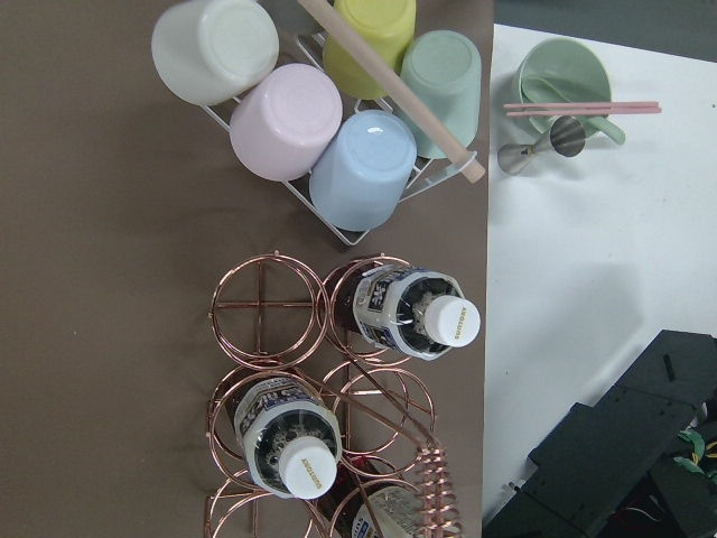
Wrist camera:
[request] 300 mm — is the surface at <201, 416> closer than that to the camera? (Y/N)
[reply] N
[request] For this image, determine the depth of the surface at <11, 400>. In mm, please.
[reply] ~442 mm
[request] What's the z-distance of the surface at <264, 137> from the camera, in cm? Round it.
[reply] ~36 cm
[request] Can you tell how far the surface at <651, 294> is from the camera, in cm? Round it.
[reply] ~74 cm
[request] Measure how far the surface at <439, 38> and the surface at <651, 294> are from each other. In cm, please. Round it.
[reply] ~55 cm
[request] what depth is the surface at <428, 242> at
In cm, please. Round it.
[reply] ~55 cm
